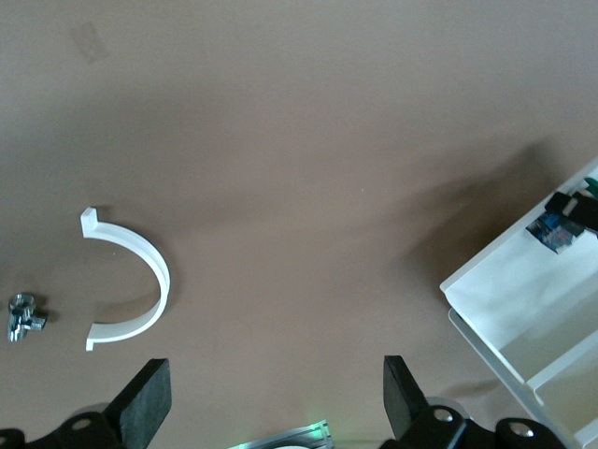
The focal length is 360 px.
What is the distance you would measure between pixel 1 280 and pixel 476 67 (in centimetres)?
59.2

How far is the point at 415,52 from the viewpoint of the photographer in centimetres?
37.9

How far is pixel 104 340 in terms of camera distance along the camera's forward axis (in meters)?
0.458

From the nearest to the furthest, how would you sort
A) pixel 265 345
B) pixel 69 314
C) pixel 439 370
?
pixel 69 314
pixel 265 345
pixel 439 370

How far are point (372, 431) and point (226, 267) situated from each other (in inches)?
18.34

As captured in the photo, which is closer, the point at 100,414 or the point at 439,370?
the point at 100,414

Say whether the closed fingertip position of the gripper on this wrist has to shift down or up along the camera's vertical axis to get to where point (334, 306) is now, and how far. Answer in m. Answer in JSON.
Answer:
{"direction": "down", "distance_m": 0.050}

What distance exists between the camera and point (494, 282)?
1.675ft

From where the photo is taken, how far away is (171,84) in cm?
35.4

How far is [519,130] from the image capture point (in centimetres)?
44.1

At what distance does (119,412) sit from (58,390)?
51.6cm

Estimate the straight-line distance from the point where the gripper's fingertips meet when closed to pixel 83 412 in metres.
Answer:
0.079

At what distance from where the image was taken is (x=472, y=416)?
72.0 centimetres

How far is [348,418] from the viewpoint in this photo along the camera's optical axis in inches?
25.69

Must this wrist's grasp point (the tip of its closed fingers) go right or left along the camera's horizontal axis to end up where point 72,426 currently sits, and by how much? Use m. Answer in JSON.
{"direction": "left", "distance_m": 0.055}

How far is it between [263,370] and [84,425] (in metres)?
0.486

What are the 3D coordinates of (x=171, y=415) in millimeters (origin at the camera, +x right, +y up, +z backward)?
(-207, -297, -571)

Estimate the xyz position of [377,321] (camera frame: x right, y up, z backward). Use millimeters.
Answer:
(114, -141, -551)

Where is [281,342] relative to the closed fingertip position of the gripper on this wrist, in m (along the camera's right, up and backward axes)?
(-0.020, -0.108, -0.374)

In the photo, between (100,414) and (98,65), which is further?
(98,65)

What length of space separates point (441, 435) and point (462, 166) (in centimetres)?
41.5

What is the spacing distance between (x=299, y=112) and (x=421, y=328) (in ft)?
1.285

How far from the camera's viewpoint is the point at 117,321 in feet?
1.543

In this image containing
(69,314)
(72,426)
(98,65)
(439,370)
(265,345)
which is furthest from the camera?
(439,370)

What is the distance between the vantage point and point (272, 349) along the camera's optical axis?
0.541m

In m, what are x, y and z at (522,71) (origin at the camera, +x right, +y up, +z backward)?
(0.251, 0.179, -0.408)

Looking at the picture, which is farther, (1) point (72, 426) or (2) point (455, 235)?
(2) point (455, 235)
